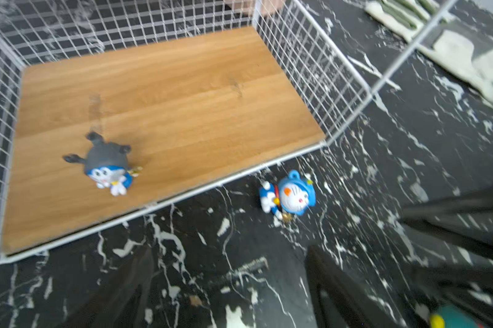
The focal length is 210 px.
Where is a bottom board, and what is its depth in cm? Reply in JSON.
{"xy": [206, 109], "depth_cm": 22.3}
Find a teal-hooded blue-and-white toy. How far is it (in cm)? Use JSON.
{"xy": [288, 198], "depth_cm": 16.5}
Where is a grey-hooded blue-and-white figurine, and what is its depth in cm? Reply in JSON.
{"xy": [106, 167], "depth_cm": 14.3}
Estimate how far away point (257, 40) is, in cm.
28.7
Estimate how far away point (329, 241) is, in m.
0.181
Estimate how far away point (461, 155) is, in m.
0.237
